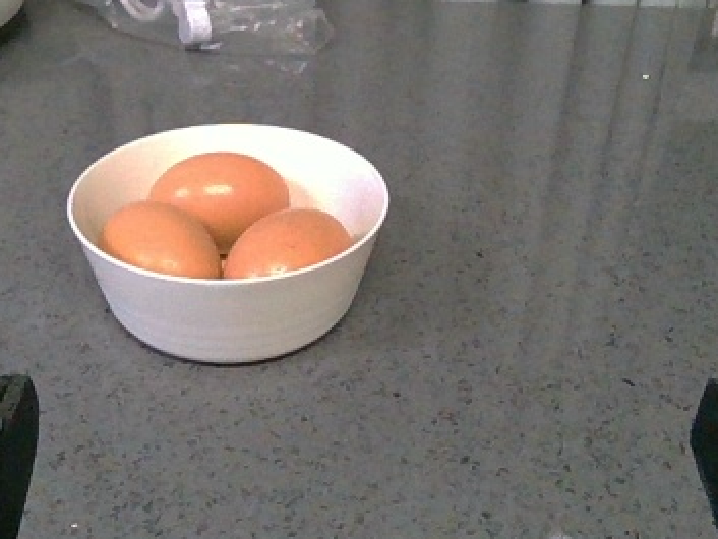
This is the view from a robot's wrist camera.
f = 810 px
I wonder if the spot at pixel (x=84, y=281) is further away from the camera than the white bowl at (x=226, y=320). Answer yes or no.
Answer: Yes
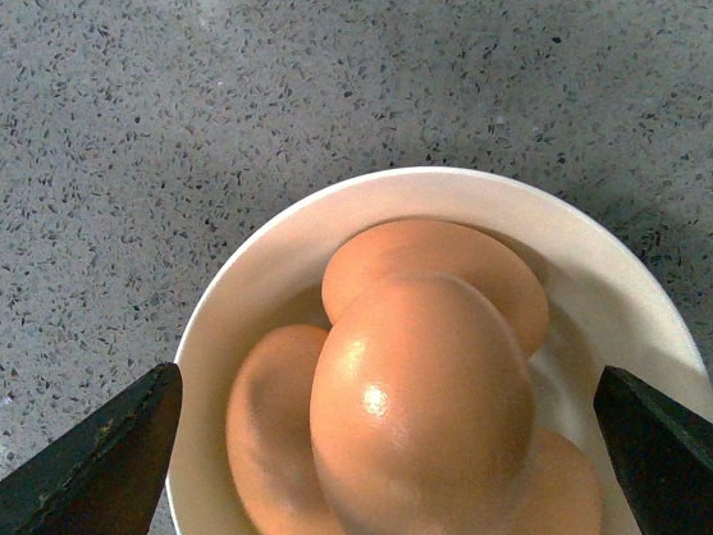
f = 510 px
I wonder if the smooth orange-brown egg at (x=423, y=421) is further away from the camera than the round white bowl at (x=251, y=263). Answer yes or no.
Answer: No
